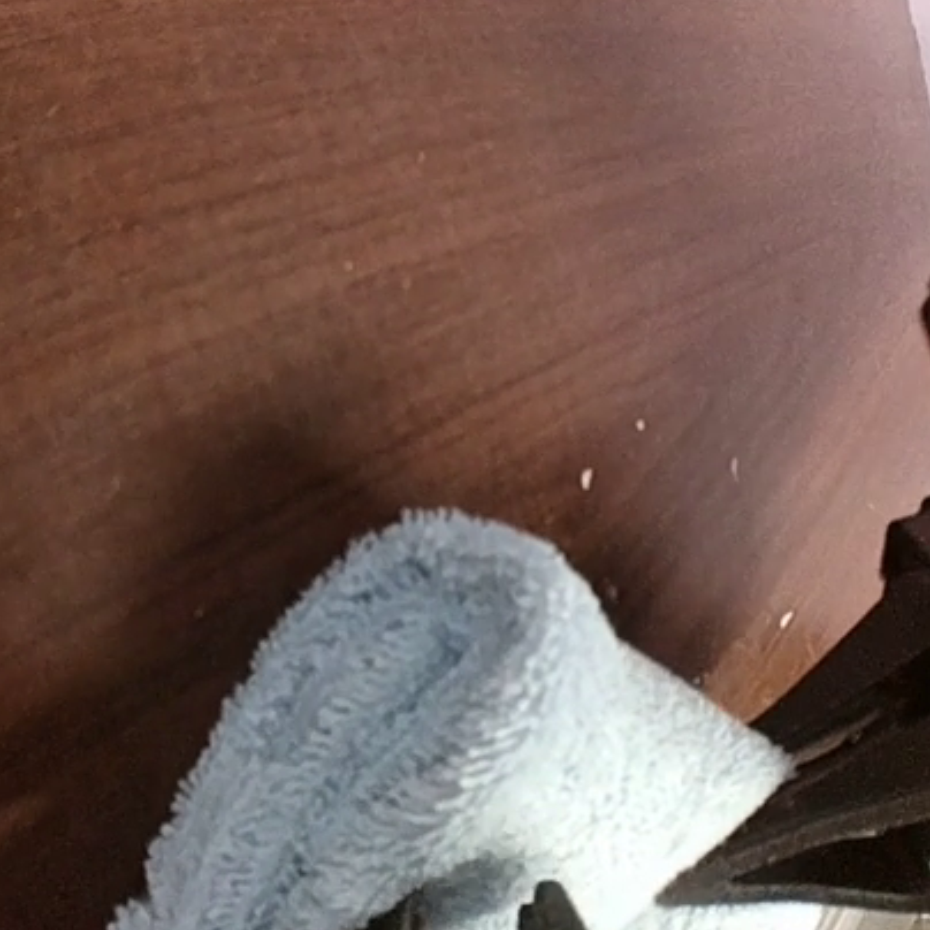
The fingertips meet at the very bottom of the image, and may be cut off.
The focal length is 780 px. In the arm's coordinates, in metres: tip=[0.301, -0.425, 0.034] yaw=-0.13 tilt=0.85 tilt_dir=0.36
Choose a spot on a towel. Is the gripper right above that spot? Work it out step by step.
Towel: at (445, 726)
Spot straight below the gripper: (469, 914)
Offset right in the picture ≈ -0.010 m
Offset up in the picture ≈ 0.031 m
Picture right, in the arm's axes = (cos(yaw), sin(yaw)) = (cos(-0.13), sin(-0.13)) = (0.992, -0.130)
Picture up, in the arm's axes = (-sin(yaw), cos(yaw)) = (0.130, 0.992)
Move = offset right * picture right + offset up * picture up = -0.010 * (0.992, -0.130) + 0.031 * (0.130, 0.992) = (-0.006, 0.032) m
Target = tip + move = (0.301, -0.425) + (-0.006, 0.032) = (0.295, -0.393) m
Length of the move = sqrt((-0.006)^2 + 0.032^2) = 0.033 m
Lined up (within 0.02 m)? 0.033 >= 0.02, so no
